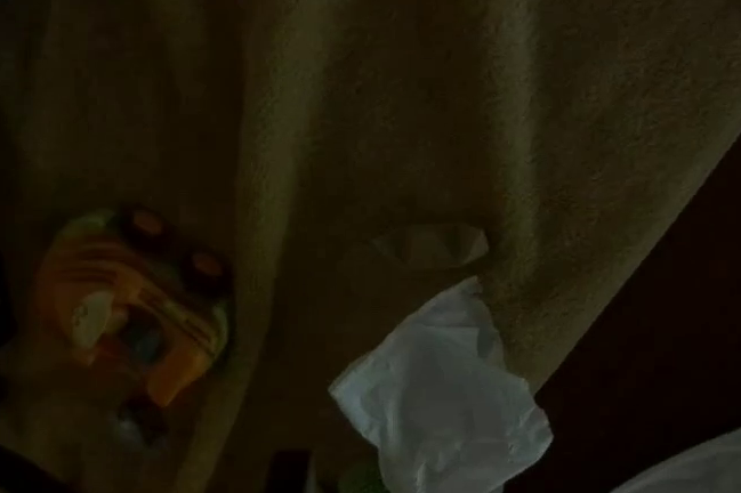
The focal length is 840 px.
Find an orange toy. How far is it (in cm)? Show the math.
Pixel: (134, 305)
Endpoints: (52, 244), (219, 356)
Size in pixels = sqrt((219 - 52)^2 + (356 - 244)^2) = 201 px
Physical size: about 11.6 cm
Distance from the camera = focal length * physical size / size in pixels = 840 * 11.6 / 201 = 48.5 cm
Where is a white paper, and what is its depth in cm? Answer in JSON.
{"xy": [433, 402], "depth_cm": 50.5}
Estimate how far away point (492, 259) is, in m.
0.479
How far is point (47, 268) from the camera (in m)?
0.493
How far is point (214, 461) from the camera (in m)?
0.581
